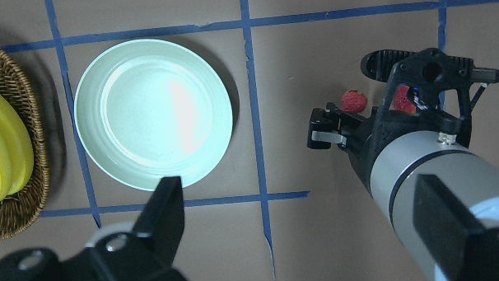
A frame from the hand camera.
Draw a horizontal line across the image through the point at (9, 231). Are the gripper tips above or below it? above
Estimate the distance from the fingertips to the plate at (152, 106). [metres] 0.372 metres
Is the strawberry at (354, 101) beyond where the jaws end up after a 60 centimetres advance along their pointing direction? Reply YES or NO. NO
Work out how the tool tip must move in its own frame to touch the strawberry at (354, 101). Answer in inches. right 3.4 inches, down 1.5 inches, forward 12.5 inches
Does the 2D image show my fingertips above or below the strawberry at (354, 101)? below
